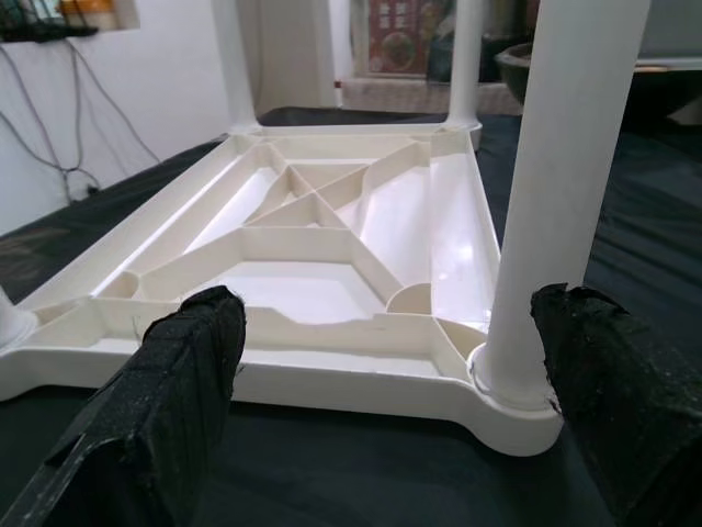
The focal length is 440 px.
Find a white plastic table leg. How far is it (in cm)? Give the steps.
Location: (588, 41)
Endpoints: (512, 187), (599, 208)
Apparent size = √((599 - 512)² + (208 - 187)²) = 89 px
Actual size ≈ 2.8 cm
Distance = focal length × actual size / apparent size = 440 × 2.8 / 89 = 13.8 cm
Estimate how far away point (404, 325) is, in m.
0.21
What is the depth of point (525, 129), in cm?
14.9
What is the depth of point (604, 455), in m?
0.07
